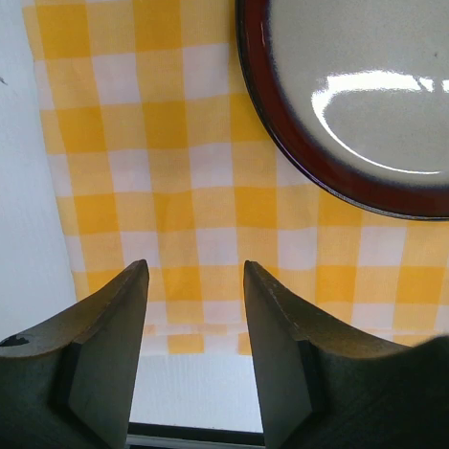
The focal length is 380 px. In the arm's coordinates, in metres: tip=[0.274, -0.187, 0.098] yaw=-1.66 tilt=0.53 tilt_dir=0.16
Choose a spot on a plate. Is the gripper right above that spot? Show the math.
Plate: at (375, 84)
Spot straight below the gripper: (215, 207)
Error right in the picture ~ 0.077 m
Error up in the picture ~ 0.068 m
Picture right, in the arm's axes = (cos(yaw), sin(yaw)) = (cos(-1.66), sin(-1.66)) = (-0.089, -0.996)
Picture up, in the arm's axes = (-sin(yaw), cos(yaw)) = (0.996, -0.089)
Move = error right * picture right + error up * picture up = 0.077 * (-0.089, -0.996) + 0.068 * (0.996, -0.089) = (0.061, -0.083) m
Target = tip + move = (0.274, -0.187) + (0.061, -0.083) = (0.335, -0.270) m
Distance to move = sqrt(0.061**2 + (-0.083)**2) = 0.103 m
Lined up (within 0.02 m)? 0.103 >= 0.02, so no
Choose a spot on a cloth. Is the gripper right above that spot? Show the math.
Cloth: at (171, 176)
Spot straight below the gripper: (215, 207)
Error right in the picture ~ -0.025 m
Error up in the picture ~ 0.018 m
Picture right, in the arm's axes = (cos(yaw), sin(yaw)) = (cos(-1.66), sin(-1.66)) = (-0.089, -0.996)
Picture up, in the arm's axes = (-sin(yaw), cos(yaw)) = (0.996, -0.089)
Move = error right * picture right + error up * picture up = -0.025 * (-0.089, -0.996) + 0.018 * (0.996, -0.089) = (0.020, 0.023) m
Target = tip + move = (0.274, -0.187) + (0.020, 0.023) = (0.294, -0.164) m
Distance to move = sqrt(0.020**2 + 0.023**2) = 0.030 m
Lined up (within 0.02 m)? 0.030 >= 0.02, so no
